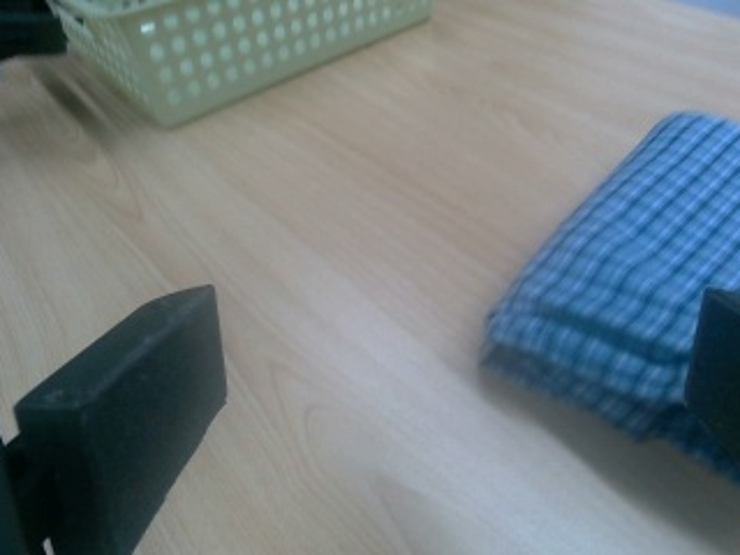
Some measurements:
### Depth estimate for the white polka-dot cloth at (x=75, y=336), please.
I can't see the white polka-dot cloth here.

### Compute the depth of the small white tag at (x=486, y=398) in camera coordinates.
I don't see the small white tag anywhere in the frame.

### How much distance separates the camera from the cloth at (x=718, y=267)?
roughly 190 mm

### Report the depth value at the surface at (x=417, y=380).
roughly 213 mm

